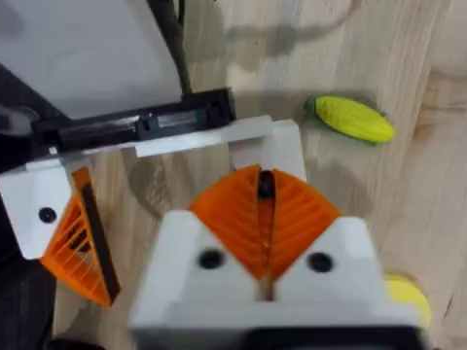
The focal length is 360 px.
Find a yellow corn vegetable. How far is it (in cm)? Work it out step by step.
Location: (354, 120)
Edge pixels: (307, 100), (393, 134)
Span in the image = sqrt((393 - 307)^2 + (134 - 100)^2) = 92 px
True span ≈ 9.1 cm
Distance from the camera = focal length * true span / span in the image = 360 * 9.1 / 92 = 35.6 cm
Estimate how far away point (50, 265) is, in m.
0.22
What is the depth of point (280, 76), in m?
0.36
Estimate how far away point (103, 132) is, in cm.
19.0
